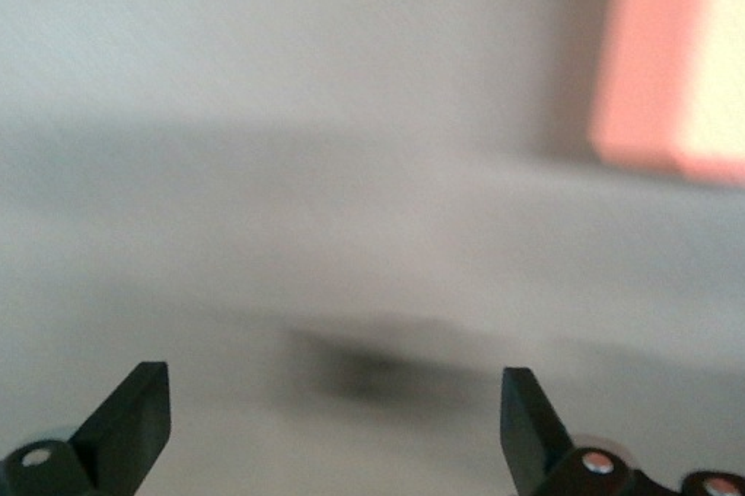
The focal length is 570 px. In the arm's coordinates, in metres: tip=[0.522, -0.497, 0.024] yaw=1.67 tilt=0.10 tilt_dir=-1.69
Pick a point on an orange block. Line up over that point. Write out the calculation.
Orange block: at (715, 83)
Going straight down, the gripper lands at: (349, 360)
Offset right in the image ≈ 0.082 m
Offset up in the image ≈ 0.083 m
Image right, in the arm's axes = (cos(yaw), sin(yaw)) = (cos(1.67), sin(1.67)) = (-0.099, 0.995)
Image up, in the arm's axes = (-sin(yaw), cos(yaw)) = (-0.995, -0.099)
Move = offset right × image right + offset up × image up = 0.082 × (-0.099, 0.995) + 0.083 × (-0.995, -0.099) = (-0.091, 0.073) m
Target = tip + move = (0.522, -0.497) + (-0.091, 0.073) = (0.431, -0.424) m
Distance to move = √((-0.091)² + 0.073²) = 0.117 m
Lined up already (within 0.02 m)? 0.117 ≥ 0.02, so no
